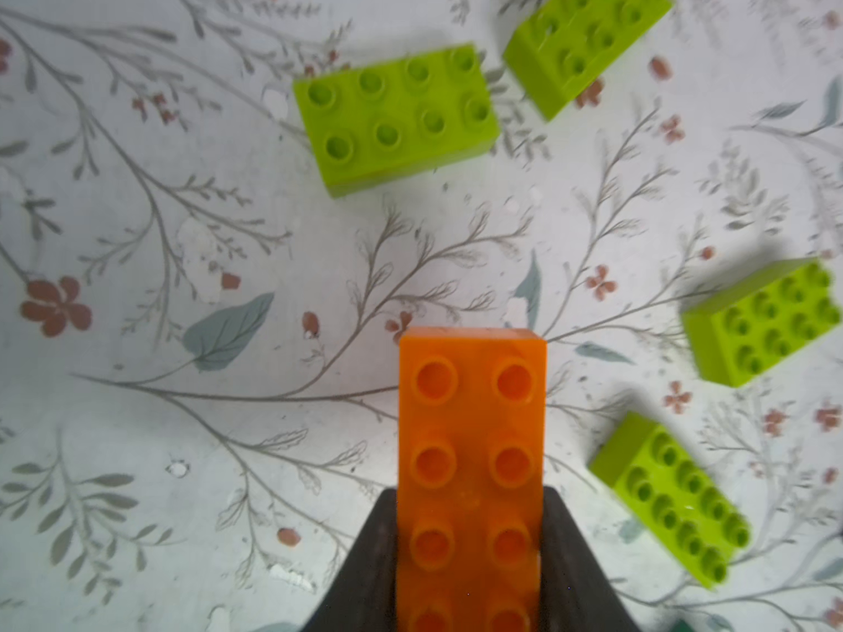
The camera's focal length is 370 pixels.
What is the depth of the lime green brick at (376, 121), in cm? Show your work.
Real span ~ 6.0 cm
Endpoints: (310, 141), (487, 88)
Apparent span = sqrt((487 - 310)**2 + (141 - 88)**2) = 185 px
Depth = focal length * real span / apparent span = 370 * 6.0 / 185 = 12.0 cm
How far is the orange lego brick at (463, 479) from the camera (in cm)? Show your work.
Real span ~ 2.8 cm
Endpoints: (398, 479), (541, 481)
Apparent span = sqrt((541 - 398)**2 + (481 - 479)**2) = 143 px
Depth = focal length * real span / apparent span = 370 * 2.8 / 143 = 7.2 cm
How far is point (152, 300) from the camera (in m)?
0.121
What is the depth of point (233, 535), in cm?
12.5
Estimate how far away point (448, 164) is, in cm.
13.9
